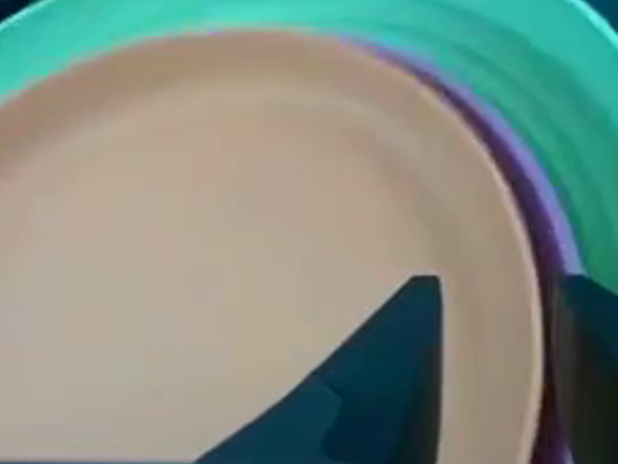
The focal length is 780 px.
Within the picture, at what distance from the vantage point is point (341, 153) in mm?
213

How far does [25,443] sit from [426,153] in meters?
0.125

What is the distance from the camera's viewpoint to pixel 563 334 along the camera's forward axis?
0.094m

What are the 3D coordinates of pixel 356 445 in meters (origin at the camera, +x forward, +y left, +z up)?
(0.062, -0.004, -0.016)

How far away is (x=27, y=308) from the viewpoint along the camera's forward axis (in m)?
0.234

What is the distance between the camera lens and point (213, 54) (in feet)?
0.764

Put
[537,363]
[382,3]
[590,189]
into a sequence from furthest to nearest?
[382,3]
[590,189]
[537,363]

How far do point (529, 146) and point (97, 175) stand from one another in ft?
0.421

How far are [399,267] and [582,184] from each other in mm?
49

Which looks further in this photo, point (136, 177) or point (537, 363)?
point (136, 177)

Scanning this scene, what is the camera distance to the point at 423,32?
0.226m

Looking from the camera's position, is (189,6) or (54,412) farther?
(189,6)

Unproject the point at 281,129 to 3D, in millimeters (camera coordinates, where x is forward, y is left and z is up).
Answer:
(225, 7, 29)

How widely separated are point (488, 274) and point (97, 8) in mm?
166

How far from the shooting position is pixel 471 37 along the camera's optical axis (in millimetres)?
216

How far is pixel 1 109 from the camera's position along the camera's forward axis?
0.245 m

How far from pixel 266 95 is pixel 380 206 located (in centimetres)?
5.3

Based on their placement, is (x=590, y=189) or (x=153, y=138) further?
(x=153, y=138)

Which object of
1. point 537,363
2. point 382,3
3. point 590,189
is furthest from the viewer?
point 382,3

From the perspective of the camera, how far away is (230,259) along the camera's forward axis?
22.0cm

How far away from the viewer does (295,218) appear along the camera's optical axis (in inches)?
8.49

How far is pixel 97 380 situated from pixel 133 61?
0.305 feet

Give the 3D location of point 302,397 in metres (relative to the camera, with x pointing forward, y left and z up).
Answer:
(0.071, 0.000, -0.015)
